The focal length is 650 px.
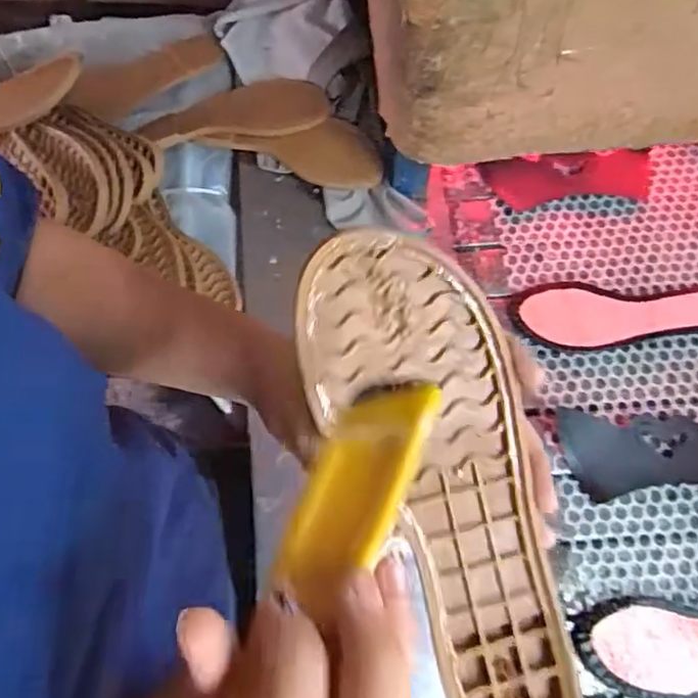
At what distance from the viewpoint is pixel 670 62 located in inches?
21.68

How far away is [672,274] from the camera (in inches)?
29.61

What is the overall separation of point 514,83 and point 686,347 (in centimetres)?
35.8

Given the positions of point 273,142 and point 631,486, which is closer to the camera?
point 631,486

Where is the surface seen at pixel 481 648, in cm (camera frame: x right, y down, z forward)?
(5.8, 13.0, 29.5)

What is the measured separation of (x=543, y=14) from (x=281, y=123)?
0.343 m

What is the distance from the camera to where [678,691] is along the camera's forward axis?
593 millimetres

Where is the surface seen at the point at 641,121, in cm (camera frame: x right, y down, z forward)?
(27.6, -21.7, 61.2)

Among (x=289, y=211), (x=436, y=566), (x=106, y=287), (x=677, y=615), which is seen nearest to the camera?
(x=436, y=566)

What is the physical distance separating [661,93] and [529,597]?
0.489m

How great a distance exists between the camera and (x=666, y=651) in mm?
610

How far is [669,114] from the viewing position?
0.609 meters

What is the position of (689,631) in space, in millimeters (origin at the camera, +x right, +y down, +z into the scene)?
(306, 253, 616)

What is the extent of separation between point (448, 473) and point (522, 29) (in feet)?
1.254

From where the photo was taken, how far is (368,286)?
0.273 metres

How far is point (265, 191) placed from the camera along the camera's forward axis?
0.749 metres

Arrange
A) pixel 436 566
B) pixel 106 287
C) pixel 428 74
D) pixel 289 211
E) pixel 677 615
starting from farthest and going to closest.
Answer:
pixel 289 211 > pixel 677 615 > pixel 428 74 > pixel 106 287 > pixel 436 566

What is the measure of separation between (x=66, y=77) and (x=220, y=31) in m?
0.220

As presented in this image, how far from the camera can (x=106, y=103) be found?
791mm

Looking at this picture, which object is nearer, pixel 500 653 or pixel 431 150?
pixel 500 653

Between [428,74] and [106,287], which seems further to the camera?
[428,74]

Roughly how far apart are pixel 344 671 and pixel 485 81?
19.75 inches

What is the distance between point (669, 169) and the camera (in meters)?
0.787
